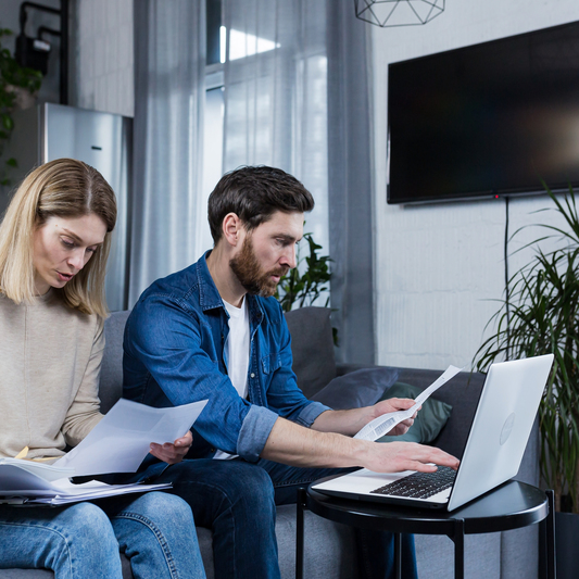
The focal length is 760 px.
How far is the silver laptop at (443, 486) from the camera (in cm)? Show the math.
Endpoints: (337, 496), (552, 354)
True size ≈ 42.2 cm
Size in the image = √((552 - 337)² + (496 - 354)²) = 258 px
Distance = focal length · true size / size in the image = 760 · 42.2 / 258 = 124.3 cm
